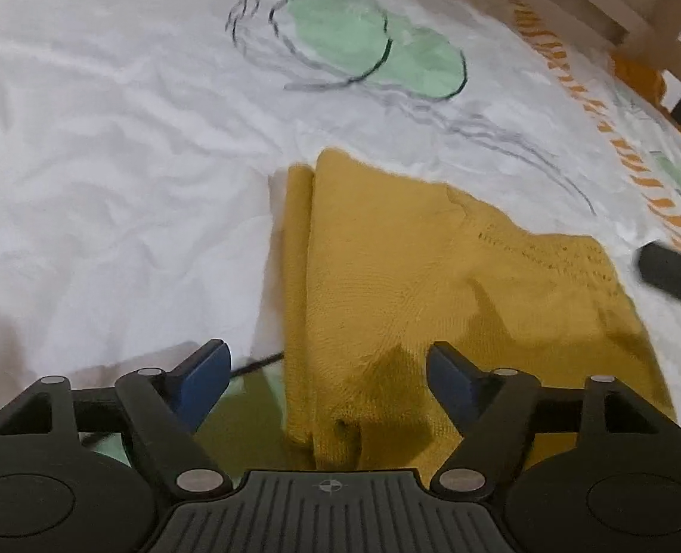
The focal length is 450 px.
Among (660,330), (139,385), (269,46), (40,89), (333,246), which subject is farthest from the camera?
(269,46)

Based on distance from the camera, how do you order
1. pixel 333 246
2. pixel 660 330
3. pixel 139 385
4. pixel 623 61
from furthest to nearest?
pixel 623 61 → pixel 660 330 → pixel 333 246 → pixel 139 385

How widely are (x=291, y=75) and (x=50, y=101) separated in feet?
0.659

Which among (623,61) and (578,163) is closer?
(578,163)

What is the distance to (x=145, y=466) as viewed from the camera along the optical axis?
0.219 feet

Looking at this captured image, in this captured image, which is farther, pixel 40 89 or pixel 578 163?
pixel 578 163

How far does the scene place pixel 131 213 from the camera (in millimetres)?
189

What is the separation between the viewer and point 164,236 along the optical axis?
0.190 meters

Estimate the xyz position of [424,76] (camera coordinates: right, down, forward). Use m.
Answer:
(0.089, -0.208, 0.426)

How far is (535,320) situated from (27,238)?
0.238 meters

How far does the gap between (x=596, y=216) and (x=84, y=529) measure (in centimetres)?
43.5

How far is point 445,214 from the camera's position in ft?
0.767

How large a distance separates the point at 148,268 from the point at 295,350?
71mm

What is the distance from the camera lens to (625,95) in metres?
0.793

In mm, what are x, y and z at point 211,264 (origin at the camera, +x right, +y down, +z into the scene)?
(-57, -5, 191)

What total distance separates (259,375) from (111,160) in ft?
0.446

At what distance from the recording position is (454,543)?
49 millimetres

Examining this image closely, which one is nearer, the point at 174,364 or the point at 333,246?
the point at 174,364

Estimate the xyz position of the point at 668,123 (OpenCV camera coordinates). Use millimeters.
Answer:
(775, -342, 784)

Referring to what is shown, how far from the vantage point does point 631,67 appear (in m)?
1.030

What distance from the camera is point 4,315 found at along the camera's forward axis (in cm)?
13.3

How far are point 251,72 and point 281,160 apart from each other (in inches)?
4.68

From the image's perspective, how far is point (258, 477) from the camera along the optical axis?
0.209 feet
